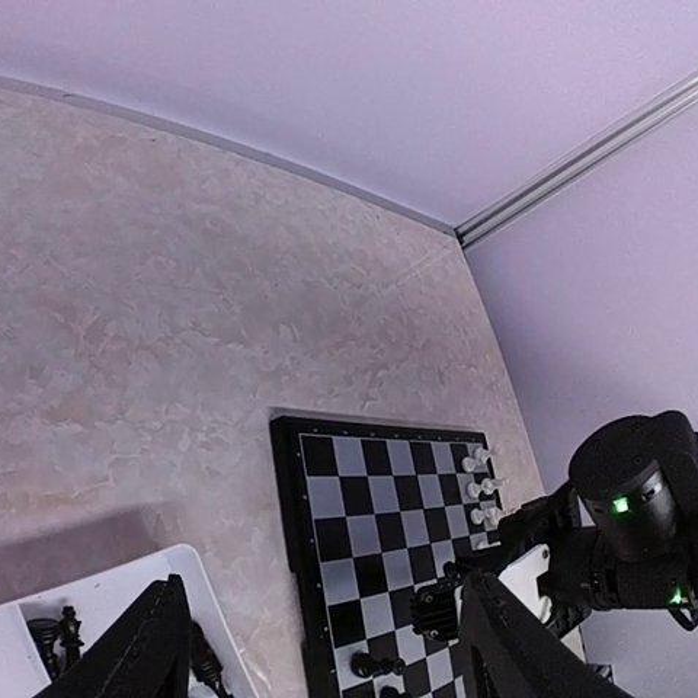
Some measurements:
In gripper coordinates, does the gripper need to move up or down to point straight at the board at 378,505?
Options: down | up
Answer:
down
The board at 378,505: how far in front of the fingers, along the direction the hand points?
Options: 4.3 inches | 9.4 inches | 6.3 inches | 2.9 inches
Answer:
9.4 inches
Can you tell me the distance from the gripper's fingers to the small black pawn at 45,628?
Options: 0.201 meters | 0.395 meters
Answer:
0.201 meters
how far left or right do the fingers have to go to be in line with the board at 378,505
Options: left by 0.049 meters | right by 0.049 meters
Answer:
right by 0.049 meters
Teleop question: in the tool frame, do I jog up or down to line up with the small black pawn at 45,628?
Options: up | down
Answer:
down
